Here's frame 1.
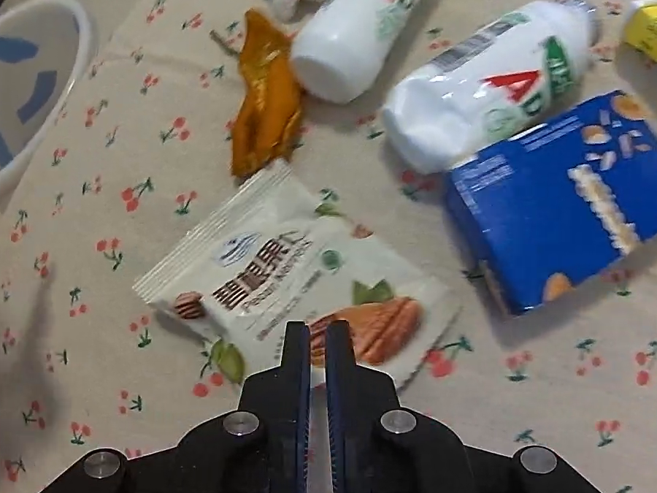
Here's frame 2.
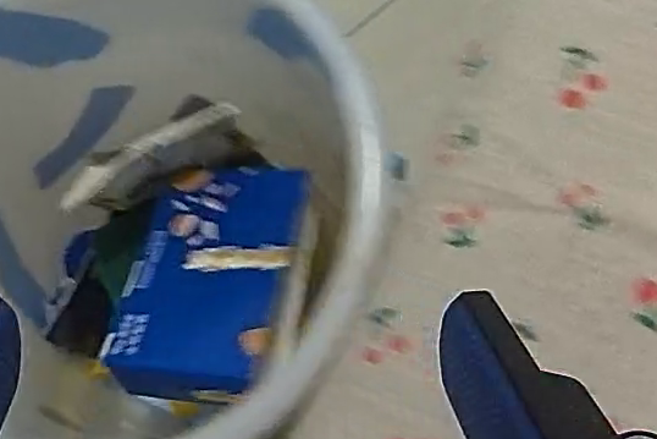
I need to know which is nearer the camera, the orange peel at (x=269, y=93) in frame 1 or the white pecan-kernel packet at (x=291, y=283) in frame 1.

the white pecan-kernel packet

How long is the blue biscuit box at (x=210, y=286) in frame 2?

0.093 m

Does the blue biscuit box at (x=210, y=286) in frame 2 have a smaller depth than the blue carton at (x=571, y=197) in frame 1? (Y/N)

N

